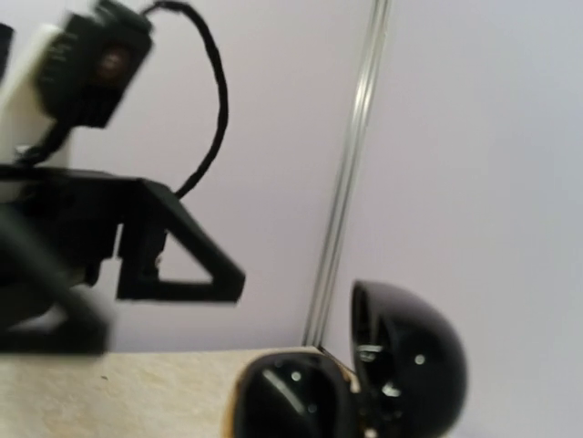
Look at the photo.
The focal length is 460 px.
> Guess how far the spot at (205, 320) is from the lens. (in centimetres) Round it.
It's 92 centimetres away.
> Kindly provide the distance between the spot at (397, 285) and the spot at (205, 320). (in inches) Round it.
The distance is about 15 inches.
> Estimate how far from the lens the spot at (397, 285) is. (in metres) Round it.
Estimated at 0.89 metres.
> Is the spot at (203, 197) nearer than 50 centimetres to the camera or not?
nope
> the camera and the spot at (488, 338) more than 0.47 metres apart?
yep
